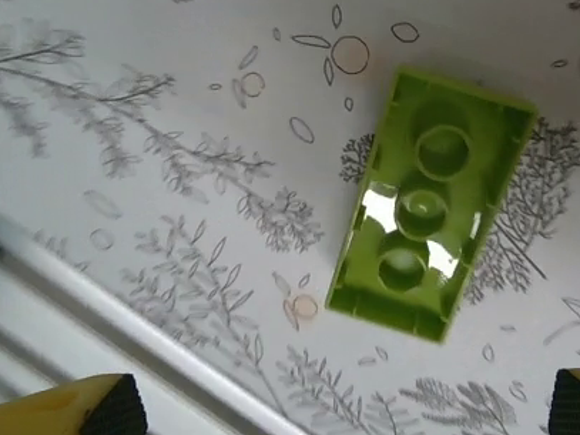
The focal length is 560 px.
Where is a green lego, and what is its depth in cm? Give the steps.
Position in the image: (449, 139)
Opposite edges: (363, 184), (490, 226)
Size in pixels = √((490 − 363)² + (226 − 184)²) = 134 px
True size ≈ 3.2 cm
Distance = focal length × true size ÷ size in pixels = 560 × 3.2 ÷ 134 = 13.4 cm
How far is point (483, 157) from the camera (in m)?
0.127
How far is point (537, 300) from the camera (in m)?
0.147
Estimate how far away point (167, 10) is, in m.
0.135
